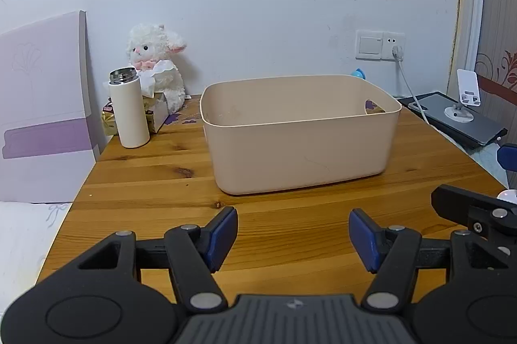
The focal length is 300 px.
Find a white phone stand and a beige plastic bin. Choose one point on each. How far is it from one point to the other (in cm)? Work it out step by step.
White phone stand: pixel (466, 116), depth ~ 81.9 cm
Beige plastic bin: pixel (298, 141), depth ~ 39.1 cm
Difference across the image ~ 52.4 cm
Depth difference = 81.9 - 39.1 = 42.8 cm
Straight-line distance = sqrt(difference across the image**2 + depth difference**2) = sqrt(52.4**2 + 42.8**2) = 67.7 cm
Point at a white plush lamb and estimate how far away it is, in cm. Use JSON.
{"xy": [158, 64], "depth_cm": 65.0}
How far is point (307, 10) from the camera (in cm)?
79.1
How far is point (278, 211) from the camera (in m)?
0.405
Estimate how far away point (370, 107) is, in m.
0.553
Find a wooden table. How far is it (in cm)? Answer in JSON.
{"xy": [153, 184], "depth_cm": 44.7}
